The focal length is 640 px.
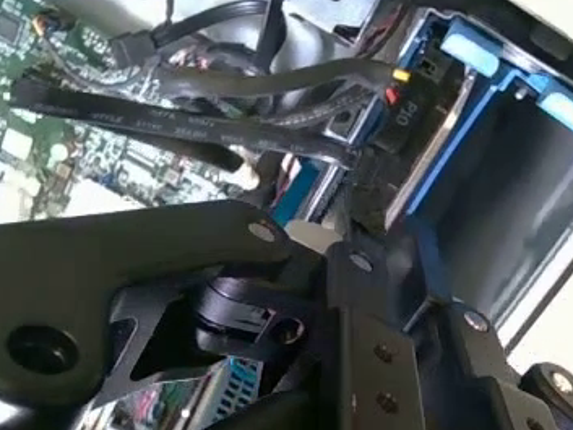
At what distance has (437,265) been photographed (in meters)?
0.138

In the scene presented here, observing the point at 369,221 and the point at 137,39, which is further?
the point at 137,39

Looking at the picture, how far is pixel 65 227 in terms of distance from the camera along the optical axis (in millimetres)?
90

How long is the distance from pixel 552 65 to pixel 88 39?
0.770 feet

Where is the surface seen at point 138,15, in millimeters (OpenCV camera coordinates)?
(-72, -99, 336)

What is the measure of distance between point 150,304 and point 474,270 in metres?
0.175

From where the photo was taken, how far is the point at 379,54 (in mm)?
235

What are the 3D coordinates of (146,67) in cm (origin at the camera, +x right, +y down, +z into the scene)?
(-6.7, -7.2, 32.9)

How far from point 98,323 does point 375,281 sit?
55mm

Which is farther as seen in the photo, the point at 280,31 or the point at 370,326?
the point at 280,31

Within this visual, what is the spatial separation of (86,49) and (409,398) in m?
0.293

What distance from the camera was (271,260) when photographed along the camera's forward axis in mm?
107

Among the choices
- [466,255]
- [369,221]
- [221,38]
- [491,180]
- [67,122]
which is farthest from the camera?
[67,122]

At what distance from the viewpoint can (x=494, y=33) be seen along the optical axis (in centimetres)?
17.4

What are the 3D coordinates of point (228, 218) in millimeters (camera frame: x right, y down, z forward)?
(-10, 1, 111)

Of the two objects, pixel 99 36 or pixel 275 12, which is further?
pixel 99 36

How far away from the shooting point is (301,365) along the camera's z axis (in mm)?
100

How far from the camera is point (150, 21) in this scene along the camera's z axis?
0.336 metres

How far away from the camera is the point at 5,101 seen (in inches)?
13.65

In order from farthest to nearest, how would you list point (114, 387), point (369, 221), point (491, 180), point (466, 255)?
point (491, 180) > point (466, 255) > point (369, 221) > point (114, 387)

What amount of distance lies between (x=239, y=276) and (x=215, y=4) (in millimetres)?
250

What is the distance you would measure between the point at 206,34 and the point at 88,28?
58 mm

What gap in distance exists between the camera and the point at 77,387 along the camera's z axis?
2.67 inches
